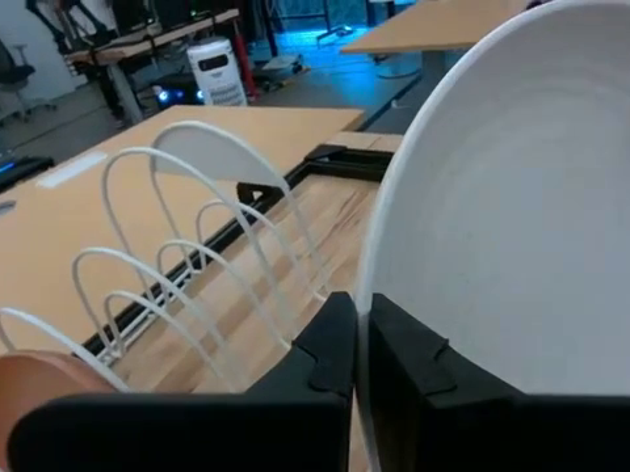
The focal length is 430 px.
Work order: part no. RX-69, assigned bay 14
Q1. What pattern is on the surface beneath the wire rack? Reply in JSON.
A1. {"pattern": "wood grain"}

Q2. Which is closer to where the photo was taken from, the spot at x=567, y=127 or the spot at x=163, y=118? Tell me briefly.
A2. Looks like the spot at x=567, y=127.

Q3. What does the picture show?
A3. A black gripper holds a white plate by its rim next to a white wire dish rack on a wooden surface, with tables and equipment in the background.

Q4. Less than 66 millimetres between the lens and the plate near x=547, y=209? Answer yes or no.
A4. no

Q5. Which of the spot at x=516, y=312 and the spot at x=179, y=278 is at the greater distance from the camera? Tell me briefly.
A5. The spot at x=179, y=278 is deeper.

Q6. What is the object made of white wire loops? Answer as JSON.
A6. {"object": "dish rack"}

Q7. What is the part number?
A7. RX-69

